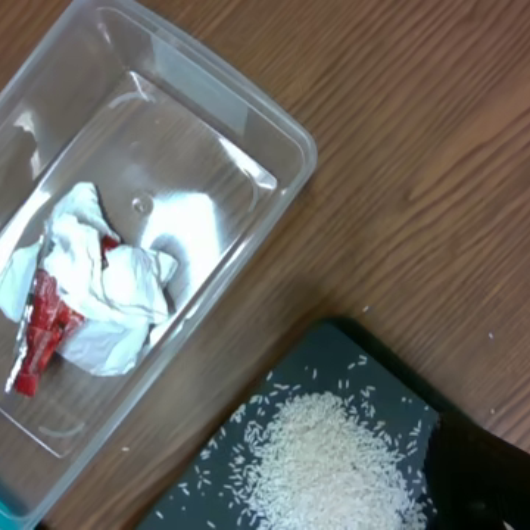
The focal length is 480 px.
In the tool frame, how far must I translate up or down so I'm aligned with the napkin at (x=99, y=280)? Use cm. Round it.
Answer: For the arm to point straight at the napkin at (x=99, y=280), its up/down shift in the end effector's frame is 9 centimeters down.
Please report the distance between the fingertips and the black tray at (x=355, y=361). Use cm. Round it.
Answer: Measured from the fingertips, the black tray at (x=355, y=361) is 31 centimeters away.
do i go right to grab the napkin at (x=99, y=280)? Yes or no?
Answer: no
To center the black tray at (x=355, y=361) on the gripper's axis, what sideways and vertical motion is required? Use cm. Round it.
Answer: The alignment correction needed for the black tray at (x=355, y=361) in the end effector's frame is 12 centimeters to the right and 15 centimeters down.
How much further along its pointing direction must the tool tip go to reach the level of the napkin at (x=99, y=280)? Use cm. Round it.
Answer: The along-axis distance from the fingertips to the napkin at (x=99, y=280) works out to 25 centimeters.
